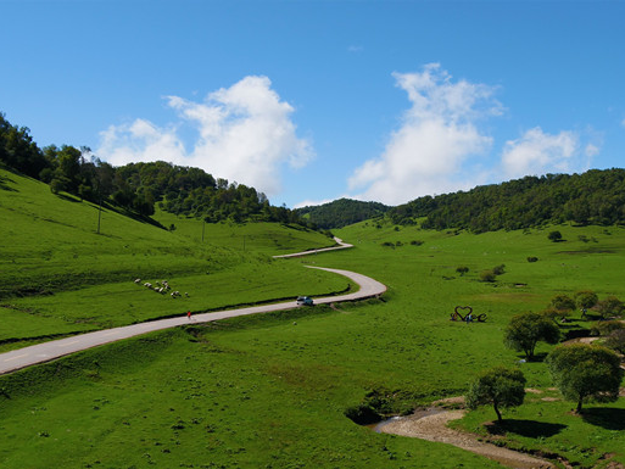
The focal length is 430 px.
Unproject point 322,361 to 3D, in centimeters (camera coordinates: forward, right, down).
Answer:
(5568, 120, 1638)

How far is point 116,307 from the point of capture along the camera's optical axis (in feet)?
227

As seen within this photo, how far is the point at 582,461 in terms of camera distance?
1315 inches

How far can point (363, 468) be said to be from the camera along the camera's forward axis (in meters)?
31.2

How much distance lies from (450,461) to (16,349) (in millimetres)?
46400

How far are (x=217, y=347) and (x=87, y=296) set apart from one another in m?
29.7

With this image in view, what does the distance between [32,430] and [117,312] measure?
35646 mm

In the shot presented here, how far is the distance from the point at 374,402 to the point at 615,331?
42.1 meters

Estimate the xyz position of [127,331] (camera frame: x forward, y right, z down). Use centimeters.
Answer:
(5789, -2534, 1335)

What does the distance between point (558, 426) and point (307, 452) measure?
2286 cm

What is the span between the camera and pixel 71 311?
212ft

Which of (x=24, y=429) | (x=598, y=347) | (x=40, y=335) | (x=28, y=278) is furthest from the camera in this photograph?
(x=28, y=278)

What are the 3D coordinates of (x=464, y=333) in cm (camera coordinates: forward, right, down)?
(7244, 2514, 1638)

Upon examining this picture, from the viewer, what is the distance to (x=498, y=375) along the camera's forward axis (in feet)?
134

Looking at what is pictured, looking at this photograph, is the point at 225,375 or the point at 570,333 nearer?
the point at 225,375

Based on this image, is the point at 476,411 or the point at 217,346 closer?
the point at 476,411

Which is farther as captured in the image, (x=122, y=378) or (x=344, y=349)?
(x=344, y=349)

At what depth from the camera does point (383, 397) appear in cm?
4668

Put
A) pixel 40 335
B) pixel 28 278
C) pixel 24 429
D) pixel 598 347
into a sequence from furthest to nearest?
pixel 28 278, pixel 40 335, pixel 598 347, pixel 24 429

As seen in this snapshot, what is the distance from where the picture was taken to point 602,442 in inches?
1397

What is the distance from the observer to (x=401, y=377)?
52151mm

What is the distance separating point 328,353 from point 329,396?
45.0 feet

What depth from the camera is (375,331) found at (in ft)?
232
